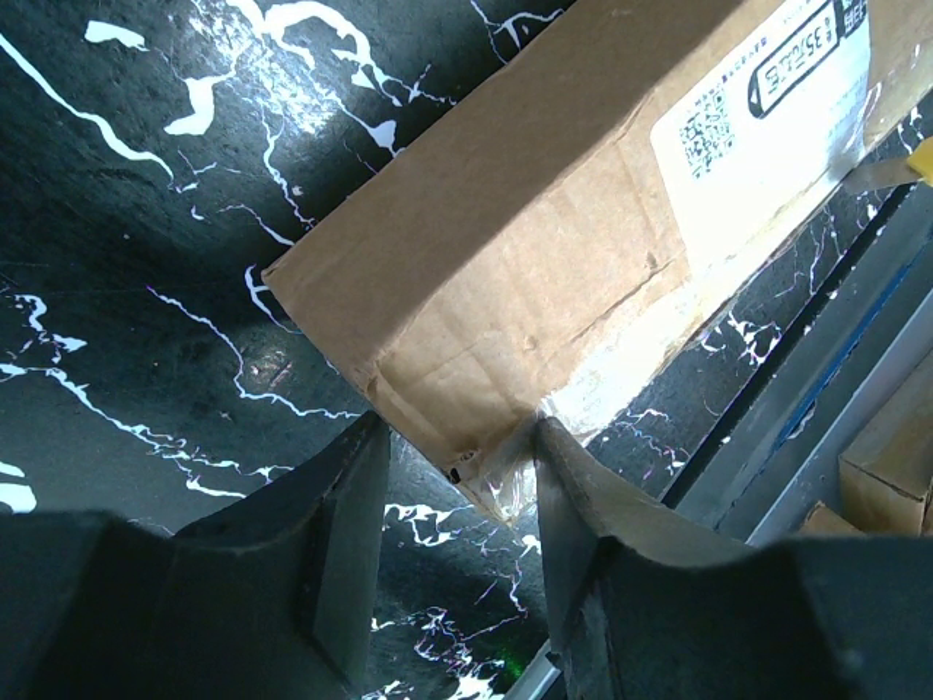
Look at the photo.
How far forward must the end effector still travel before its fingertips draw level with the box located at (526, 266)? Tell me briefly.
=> Approx. 1.1 cm.
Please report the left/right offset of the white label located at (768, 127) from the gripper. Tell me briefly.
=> It comes to 7.6 cm right.
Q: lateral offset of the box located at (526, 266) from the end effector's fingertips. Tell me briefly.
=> Roughly 1.4 cm right for the box located at (526, 266).
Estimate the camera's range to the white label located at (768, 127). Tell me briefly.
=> The white label located at (768, 127) sits about 14.0 cm away.
